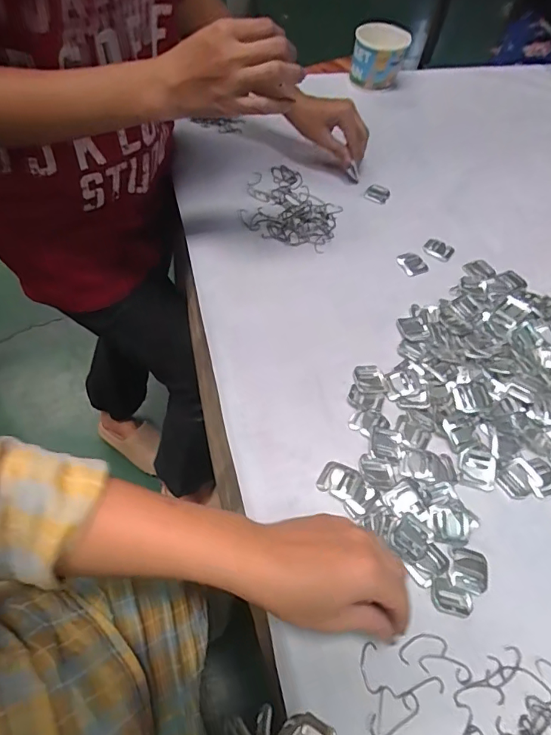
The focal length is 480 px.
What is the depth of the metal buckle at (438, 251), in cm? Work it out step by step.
Opposite edges: (425, 243), (451, 256)
Physical size: about 3.8 cm
Size in the image = sqrt((451 - 425)^2 + (256 - 243)^2) = 29 px
Depth = focal length * physical size / size in the image = 480 * 3.8 / 29 = 62.9 cm
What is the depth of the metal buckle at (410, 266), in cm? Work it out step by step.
Opposite edges: (404, 253), (420, 274)
Physical size: about 3.3 cm
Size in the image = sqrt((420 - 404)^2 + (274 - 253)^2) = 26 px
Depth = focal length * physical size / size in the image = 480 * 3.3 / 26 = 60.9 cm
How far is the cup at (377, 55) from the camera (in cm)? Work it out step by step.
Opposite edges: (381, 21), (381, 89)
Physical size: about 11.5 cm
Size in the image = 89 - 21 = 68 px
Depth = focal length * physical size / size in the image = 480 * 11.5 / 68 = 81.2 cm
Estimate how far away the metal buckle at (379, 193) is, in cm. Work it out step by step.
Opposite edges: (366, 189), (388, 198)
Physical size: about 3.4 cm
Size in the image = sqrt((388 - 366)^2 + (198 - 189)^2) = 24 px
Depth = focal length * physical size / size in the image = 480 * 3.4 / 24 = 68.0 cm
